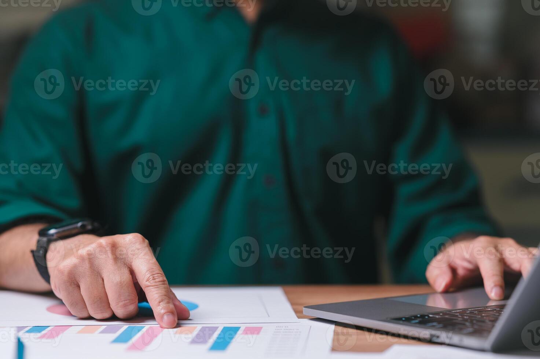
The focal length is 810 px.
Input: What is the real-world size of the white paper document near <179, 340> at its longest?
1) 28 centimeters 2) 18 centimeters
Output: 1
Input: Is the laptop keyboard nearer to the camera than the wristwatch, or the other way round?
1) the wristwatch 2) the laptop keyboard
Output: 2
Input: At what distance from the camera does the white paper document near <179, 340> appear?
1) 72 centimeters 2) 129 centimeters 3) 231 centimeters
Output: 1
